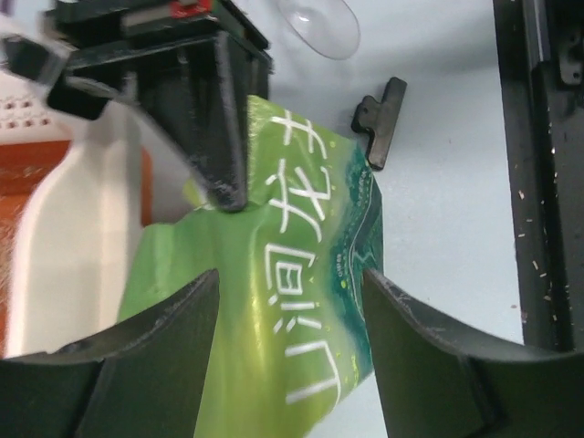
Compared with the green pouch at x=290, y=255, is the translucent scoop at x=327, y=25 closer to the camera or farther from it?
farther
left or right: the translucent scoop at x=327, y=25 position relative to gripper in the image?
right
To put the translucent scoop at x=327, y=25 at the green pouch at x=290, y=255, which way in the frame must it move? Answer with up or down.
down
